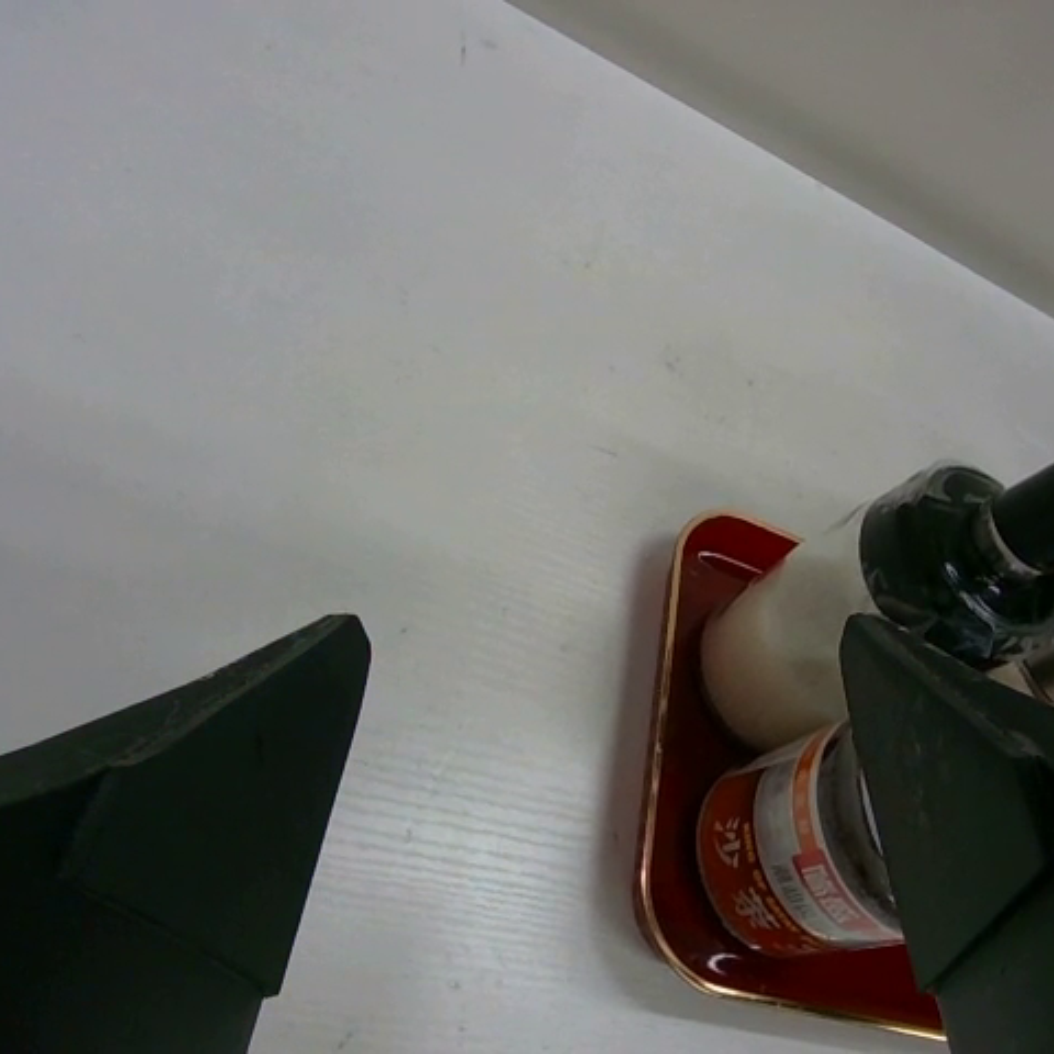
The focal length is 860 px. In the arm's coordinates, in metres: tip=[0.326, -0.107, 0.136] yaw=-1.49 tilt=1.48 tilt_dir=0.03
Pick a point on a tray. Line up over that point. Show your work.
Tray: pixel (723, 550)
Where the gripper would land: (396, 814)
Gap right in the picture ≈ 0.107 m
Gap up in the picture ≈ 0.112 m
Picture right, in the arm's axes = (cos(yaw), sin(yaw)) = (cos(-1.49), sin(-1.49)) = (0.081, -0.997)
Picture up, in the arm's axes = (-sin(yaw), cos(yaw)) = (0.997, 0.081)
Move = gap right × picture right + gap up × picture up = 0.107 × (0.081, -0.997) + 0.112 × (0.997, 0.081) = (0.120, -0.098) m
New position = tip + move = (0.326, -0.107) + (0.120, -0.098) = (0.446, -0.205) m
Distance to move = √(0.120² + (-0.098)²) = 0.155 m
Lined up already (within 0.02 m)? 0.155 ≥ 0.02, so no
